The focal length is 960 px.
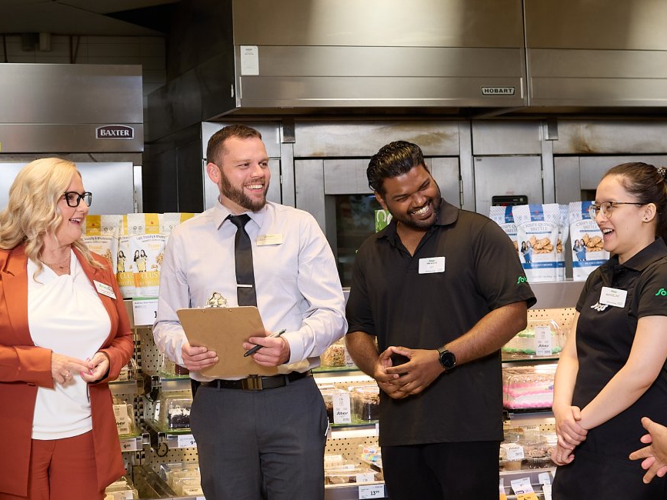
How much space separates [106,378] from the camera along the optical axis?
9.03 feet

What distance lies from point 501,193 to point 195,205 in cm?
199

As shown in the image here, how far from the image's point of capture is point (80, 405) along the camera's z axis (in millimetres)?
2754

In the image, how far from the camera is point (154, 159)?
7.04m

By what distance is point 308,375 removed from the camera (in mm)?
2970

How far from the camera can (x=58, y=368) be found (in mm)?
2654

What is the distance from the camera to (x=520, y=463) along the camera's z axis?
372cm

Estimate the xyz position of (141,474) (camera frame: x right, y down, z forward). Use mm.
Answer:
(-707, 829, 3501)

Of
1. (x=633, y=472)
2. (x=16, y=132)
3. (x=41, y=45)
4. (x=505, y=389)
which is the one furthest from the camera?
(x=41, y=45)

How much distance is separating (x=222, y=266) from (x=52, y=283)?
52 cm

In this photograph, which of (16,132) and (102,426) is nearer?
(102,426)

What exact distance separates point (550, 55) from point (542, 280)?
2761 mm

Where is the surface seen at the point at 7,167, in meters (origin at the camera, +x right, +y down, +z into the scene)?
(-1.93, -0.49, 5.54)

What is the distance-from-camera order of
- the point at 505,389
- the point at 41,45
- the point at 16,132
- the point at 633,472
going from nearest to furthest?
the point at 633,472 < the point at 505,389 < the point at 16,132 < the point at 41,45

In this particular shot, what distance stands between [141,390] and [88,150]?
2.67m

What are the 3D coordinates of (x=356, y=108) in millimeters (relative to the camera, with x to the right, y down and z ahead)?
(134, -853, 5866)

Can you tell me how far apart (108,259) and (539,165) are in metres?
4.01

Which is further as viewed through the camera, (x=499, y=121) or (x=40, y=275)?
(x=499, y=121)

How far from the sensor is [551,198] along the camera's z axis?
652 centimetres

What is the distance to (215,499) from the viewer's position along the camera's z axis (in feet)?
9.39

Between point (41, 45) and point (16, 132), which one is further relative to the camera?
point (41, 45)

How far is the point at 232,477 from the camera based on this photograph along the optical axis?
9.27 ft

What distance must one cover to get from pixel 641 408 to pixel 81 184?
1707 millimetres
